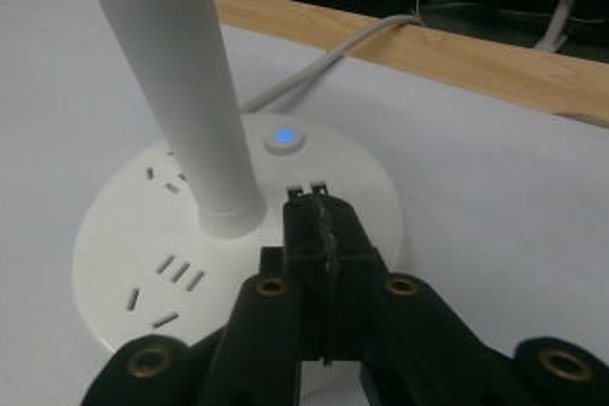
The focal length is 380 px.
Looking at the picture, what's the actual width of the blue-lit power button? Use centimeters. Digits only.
1.5
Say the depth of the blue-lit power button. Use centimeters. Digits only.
15.1
